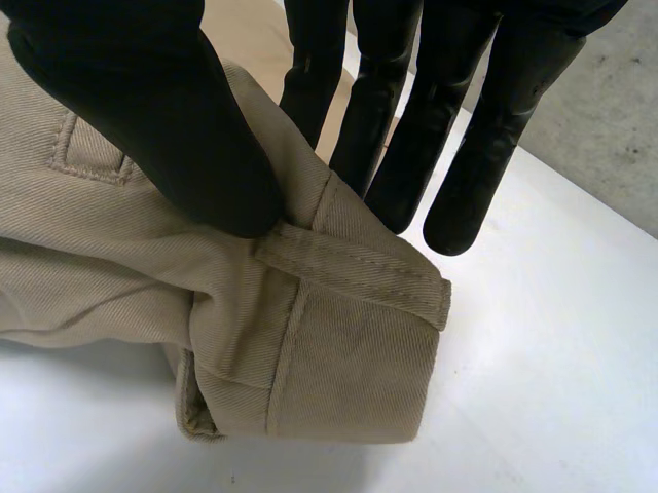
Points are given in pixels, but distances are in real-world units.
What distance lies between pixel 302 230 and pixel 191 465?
8.4 cm

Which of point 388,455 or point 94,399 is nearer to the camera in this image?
point 94,399

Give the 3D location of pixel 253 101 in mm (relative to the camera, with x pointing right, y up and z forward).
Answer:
(-18, 36, 102)

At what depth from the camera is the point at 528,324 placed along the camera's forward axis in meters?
0.255

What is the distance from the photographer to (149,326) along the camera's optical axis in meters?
0.108

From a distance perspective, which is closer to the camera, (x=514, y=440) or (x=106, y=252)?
(x=106, y=252)

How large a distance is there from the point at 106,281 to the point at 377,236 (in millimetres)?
71

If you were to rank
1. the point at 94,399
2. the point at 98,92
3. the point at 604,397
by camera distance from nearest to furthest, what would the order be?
1. the point at 98,92
2. the point at 94,399
3. the point at 604,397

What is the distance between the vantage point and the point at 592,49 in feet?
1.829

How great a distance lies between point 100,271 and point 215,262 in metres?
0.032

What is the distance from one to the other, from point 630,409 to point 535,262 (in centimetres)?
12.6

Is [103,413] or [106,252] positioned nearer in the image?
[106,252]

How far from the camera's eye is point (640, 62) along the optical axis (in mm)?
527

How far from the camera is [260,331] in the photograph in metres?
0.105

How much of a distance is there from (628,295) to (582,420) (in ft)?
0.672

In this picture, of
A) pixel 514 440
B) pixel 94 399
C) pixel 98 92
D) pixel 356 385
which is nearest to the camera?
pixel 98 92

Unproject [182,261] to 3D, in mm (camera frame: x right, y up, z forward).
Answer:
(-35, -4, 99)

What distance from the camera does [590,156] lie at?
0.585 metres

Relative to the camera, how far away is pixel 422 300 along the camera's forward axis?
0.102 metres

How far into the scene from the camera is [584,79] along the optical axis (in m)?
0.571

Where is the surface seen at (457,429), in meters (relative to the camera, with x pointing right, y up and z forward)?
(0.056, -0.080, 0.172)

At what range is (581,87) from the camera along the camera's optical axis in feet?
1.889
